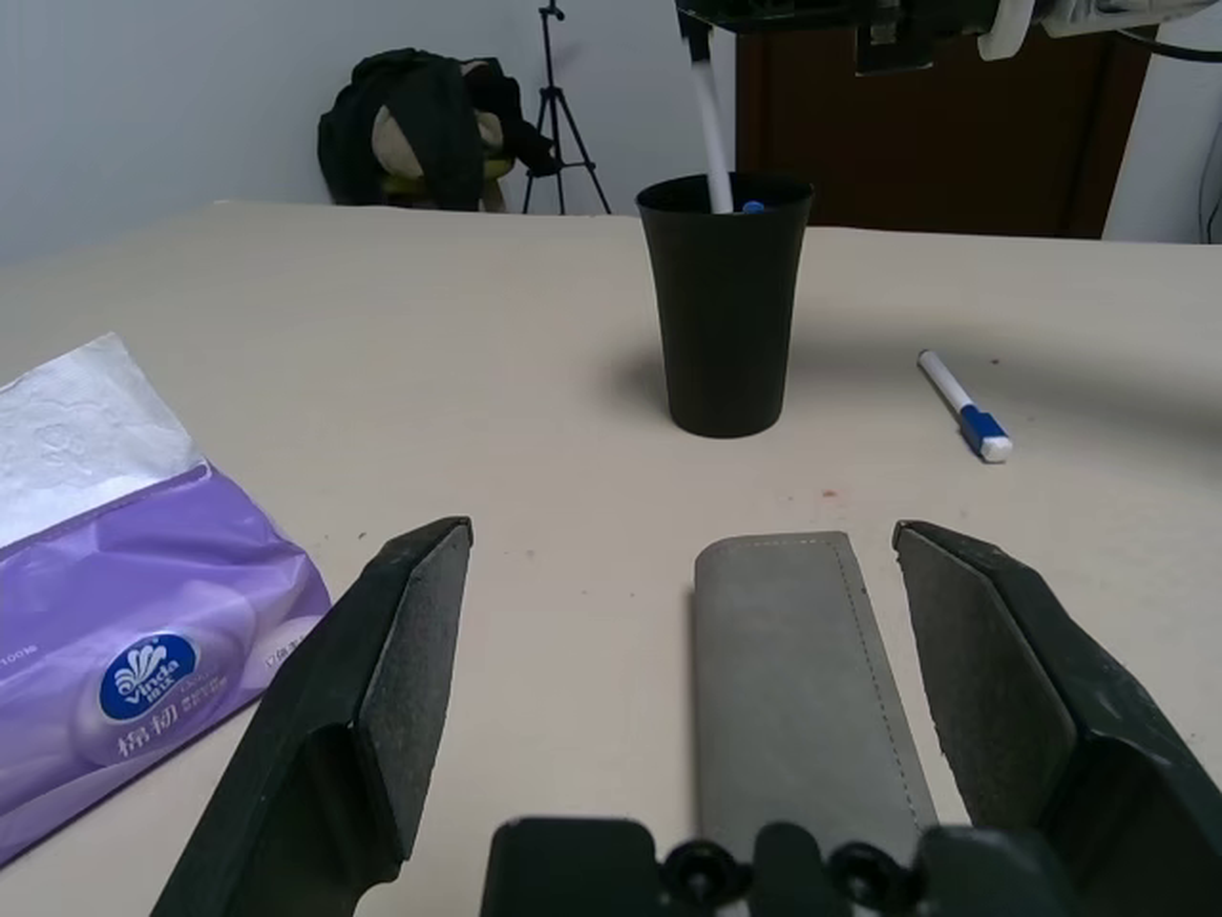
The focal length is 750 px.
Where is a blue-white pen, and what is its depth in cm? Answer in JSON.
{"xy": [982, 430], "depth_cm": 34.9}
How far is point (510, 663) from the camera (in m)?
0.268
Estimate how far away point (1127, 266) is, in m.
0.530
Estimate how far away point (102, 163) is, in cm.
130.0
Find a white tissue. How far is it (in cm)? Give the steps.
Pixel: (90, 438)
Endpoints: (45, 366), (102, 504)
Size in the image = √((102 − 45)² + (504 − 366)²) = 149 px
Physical size ≈ 4.7 cm
Depth = focal length × physical size ÷ size in the image = 750 × 4.7 ÷ 149 = 23.7 cm
